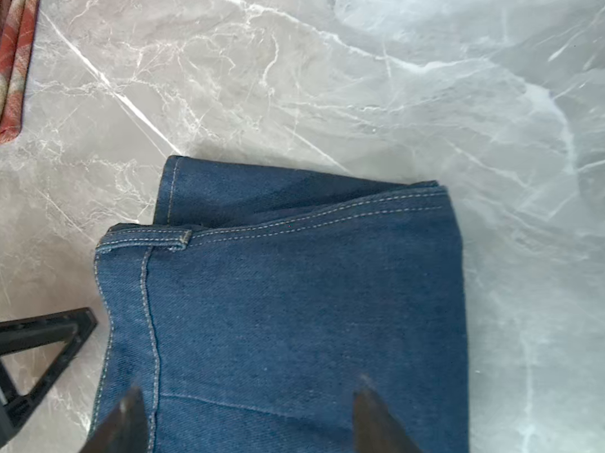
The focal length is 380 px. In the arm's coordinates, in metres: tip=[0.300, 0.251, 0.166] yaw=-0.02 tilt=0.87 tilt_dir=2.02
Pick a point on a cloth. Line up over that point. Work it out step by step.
Cloth: at (281, 294)
Going straight down, the gripper lands at: (345, 358)
Gap right in the picture ≈ -0.031 m
Gap up in the picture ≈ 0.029 m
Picture right, in the arm's axes = (cos(yaw), sin(yaw)) = (cos(-0.02), sin(-0.02)) = (1.000, -0.020)
Picture up, in the arm's axes = (-sin(yaw), cos(yaw)) = (0.020, 1.000)
Move = gap right · picture right + gap up · picture up = -0.031 · (1.000, -0.020) + 0.029 · (0.020, 1.000) = (-0.030, 0.030) m
Goal = tip + move = (0.300, 0.251) + (-0.030, 0.030) = (0.270, 0.281) m
Distance to move = √((-0.030)² + 0.030²) = 0.042 m
Lined up before the move (within 0.02 m)? 0.042 ≥ 0.02, so no
